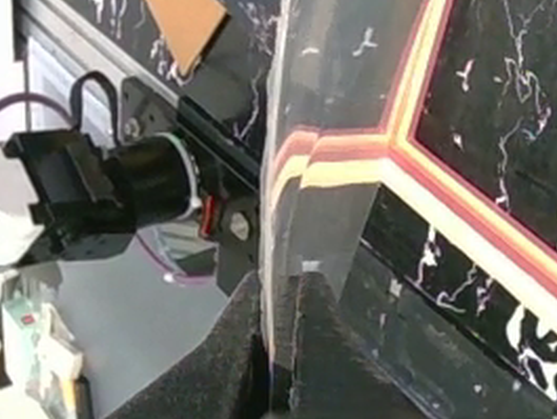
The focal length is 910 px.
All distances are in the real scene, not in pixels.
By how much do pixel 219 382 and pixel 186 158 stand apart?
57.2 cm

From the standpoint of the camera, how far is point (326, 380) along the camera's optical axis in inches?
3.75

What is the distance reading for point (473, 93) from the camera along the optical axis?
43.5cm

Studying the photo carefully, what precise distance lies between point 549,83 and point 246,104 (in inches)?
9.74

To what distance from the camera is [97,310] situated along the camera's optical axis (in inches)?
36.48

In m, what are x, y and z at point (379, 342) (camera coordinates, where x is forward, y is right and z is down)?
(0.555, 0.062, 0.080)

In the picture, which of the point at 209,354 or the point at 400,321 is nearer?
the point at 209,354

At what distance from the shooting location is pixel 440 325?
1.650 feet

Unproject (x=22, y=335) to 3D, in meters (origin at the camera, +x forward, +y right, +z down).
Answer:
(1.089, -0.298, 0.147)

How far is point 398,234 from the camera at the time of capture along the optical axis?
510 mm

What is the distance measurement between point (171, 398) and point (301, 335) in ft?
0.075

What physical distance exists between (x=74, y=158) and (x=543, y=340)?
0.323 m

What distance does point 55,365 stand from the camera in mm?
1023

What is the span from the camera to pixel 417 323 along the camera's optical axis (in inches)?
20.44

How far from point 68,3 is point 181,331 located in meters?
0.298

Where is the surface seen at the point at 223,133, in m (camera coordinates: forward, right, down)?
(0.634, -0.036, -0.053)

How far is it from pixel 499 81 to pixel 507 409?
17.6 cm

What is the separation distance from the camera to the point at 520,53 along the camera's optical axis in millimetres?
404

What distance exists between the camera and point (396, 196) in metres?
0.504
